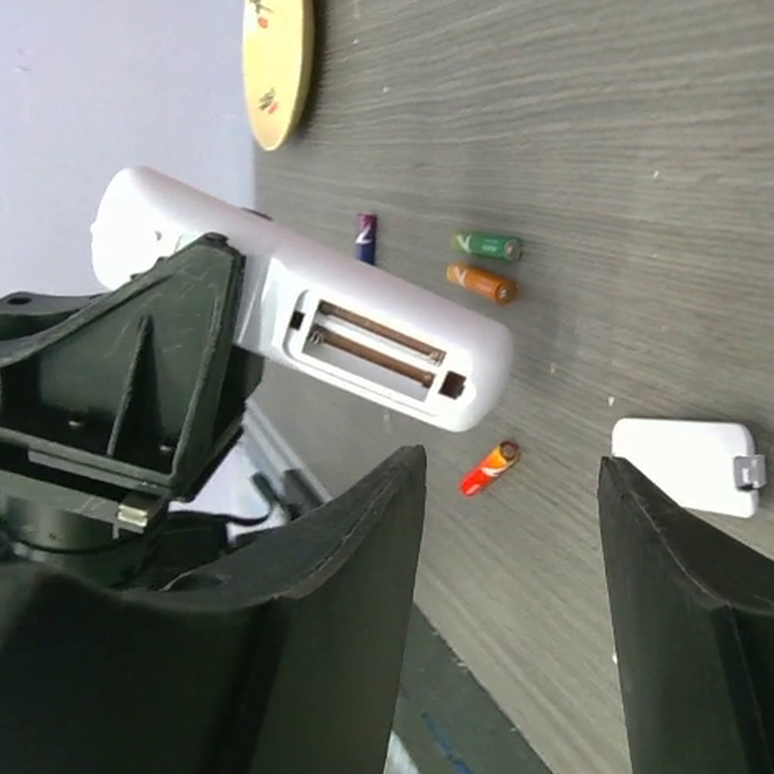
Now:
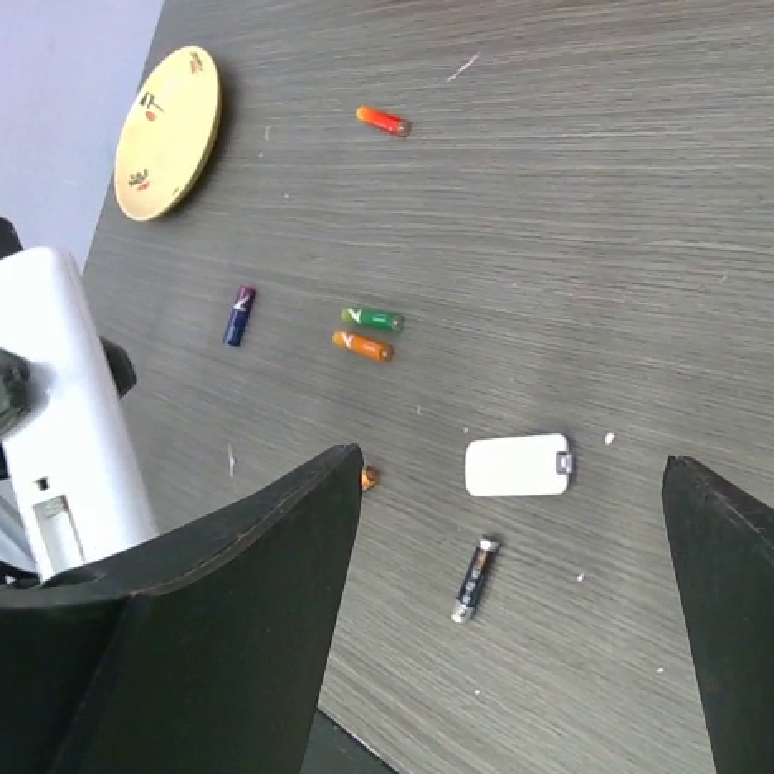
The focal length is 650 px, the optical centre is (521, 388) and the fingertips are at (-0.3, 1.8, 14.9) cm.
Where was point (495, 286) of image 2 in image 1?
[628, 181]
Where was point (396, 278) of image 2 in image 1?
[506, 183]
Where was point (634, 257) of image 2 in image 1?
out of view
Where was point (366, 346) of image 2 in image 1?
[480, 284]
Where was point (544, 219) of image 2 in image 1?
[691, 52]
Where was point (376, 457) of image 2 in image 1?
[512, 427]
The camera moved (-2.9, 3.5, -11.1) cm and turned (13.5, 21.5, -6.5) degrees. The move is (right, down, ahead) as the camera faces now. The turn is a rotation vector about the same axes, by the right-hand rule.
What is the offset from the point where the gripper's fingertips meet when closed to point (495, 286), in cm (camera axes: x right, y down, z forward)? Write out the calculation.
In image 1: (628, 181)
Lens distortion: small
With the camera's turn undone = (628, 181) rotated by (-13.5, -21.5, 6.5) degrees = (395, 341)
Disparity in x = 395 - 495 = -100 px
Pixels from centre = 395 - 521 = -126 px
Depth = (focal length * move right - pixels from centre * move ahead) / disparity = (650 * (-2.9) - (-126) * (-11.1)) / (-100) = (-1885 - 1398.6) / (-100) = -3283.6 / (-100) = 32.8 cm
Right of the camera = (x - centre x) * depth / focal length = (495 - 521) * 32.8 / 650 = -1.3 cm
Down from the camera = (y - centre y) * depth / focal length = (286 - 388) * 32.8 / 650 = -5.1 cm
Offset = (right, down, depth) - fingertips = (-1.3, -5.1, 32.8) - (-0.3, 1.8, 14.9) = (-1.0, -6.9, 17.9) cm
Between the fingers? no
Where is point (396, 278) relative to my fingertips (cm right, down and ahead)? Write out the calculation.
In image 1: (506, 183)
Lens distortion: small
With the camera's turn undone = (506, 183) rotated by (-13.5, -21.5, 6.5) degrees = (270, 320)
Disparity in x = 270 - 396 = -126 px
Pixels from centre = 270 - 521 = -251 px
Depth = (focal length * move right - pixels from centre * move ahead) / disparity = (650 * (-2.9) - (-251) * (-11.1)) / (-126) = (-1885 - 2786.1) / (-126) = -4671.1 / (-126) = 37.1 cm
Right of the camera = (x - centre x) * depth / focal length = (396 - 521) * 37.1 / 650 = -7.1 cm
Down from the camera = (y - centre y) * depth / focal length = (278 - 388) * 37.1 / 650 = -6.3 cm
Offset = (right, down, depth) - fingertips = (-7.1, -6.3, 37.1) - (-0.3, 1.8, 14.9) = (-6.8, -8.1, 22.2) cm
Between the fingers? no
